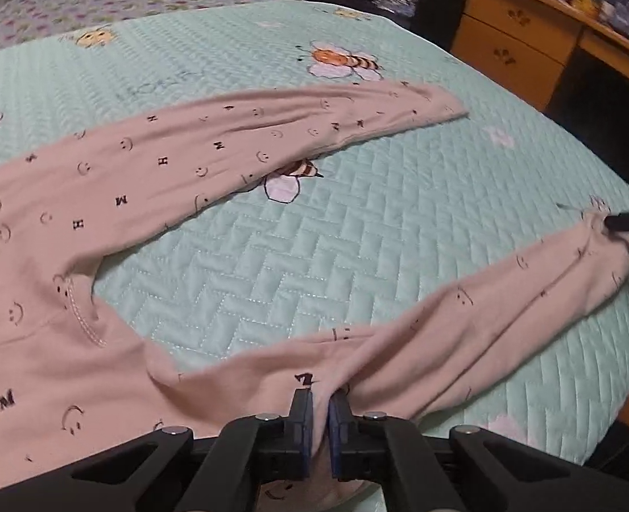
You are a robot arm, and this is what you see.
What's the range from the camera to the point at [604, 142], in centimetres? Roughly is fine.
111 centimetres
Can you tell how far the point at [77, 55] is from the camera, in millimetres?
533 millimetres
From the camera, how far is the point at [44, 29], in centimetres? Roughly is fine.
66 centimetres
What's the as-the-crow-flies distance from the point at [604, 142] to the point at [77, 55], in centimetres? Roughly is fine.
143 centimetres
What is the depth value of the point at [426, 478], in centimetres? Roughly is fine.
7 centimetres
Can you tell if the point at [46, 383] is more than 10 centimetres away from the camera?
Yes
